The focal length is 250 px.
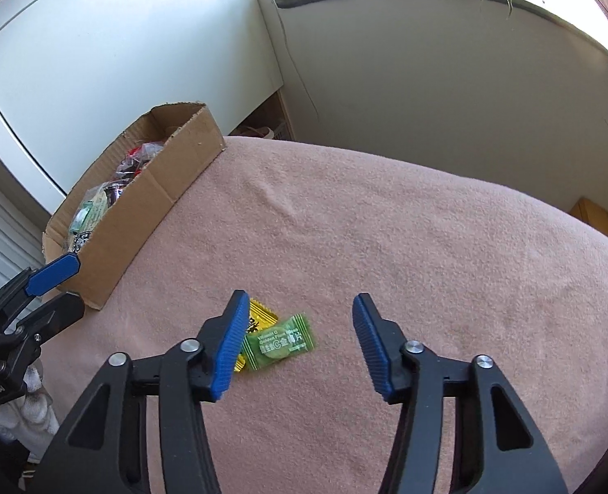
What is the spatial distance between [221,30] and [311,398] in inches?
25.29

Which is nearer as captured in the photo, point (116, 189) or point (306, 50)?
point (116, 189)

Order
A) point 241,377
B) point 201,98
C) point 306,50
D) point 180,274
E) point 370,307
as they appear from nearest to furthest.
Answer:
point 370,307 < point 241,377 < point 180,274 < point 201,98 < point 306,50

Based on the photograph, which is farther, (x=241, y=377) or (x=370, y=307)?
(x=241, y=377)

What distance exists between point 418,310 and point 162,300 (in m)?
0.20

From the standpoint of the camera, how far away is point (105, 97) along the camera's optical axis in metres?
0.26

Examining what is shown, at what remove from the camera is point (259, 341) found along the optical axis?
148 millimetres

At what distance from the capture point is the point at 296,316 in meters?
0.16

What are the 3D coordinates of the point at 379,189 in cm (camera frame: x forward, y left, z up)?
(19.9, -6.3, 4.8)

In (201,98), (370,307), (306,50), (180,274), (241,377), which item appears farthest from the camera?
(306,50)

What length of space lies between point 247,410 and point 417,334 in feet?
0.38

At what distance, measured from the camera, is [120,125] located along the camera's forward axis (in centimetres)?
30.8

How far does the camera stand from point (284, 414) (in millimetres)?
129

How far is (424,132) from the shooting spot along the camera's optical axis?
54.3cm

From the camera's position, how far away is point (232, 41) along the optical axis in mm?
420

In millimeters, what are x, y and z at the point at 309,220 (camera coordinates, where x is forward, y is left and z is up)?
(197, -4, 20)

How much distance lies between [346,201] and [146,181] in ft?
0.61

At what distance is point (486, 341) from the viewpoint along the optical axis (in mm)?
121

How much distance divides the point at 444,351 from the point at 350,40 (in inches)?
23.90

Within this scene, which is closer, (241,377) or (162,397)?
(162,397)

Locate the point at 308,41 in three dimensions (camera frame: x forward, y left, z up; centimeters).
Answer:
(46.5, -1.5, 50.1)

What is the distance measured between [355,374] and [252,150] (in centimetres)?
23.9

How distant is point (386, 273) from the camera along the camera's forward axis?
163 mm
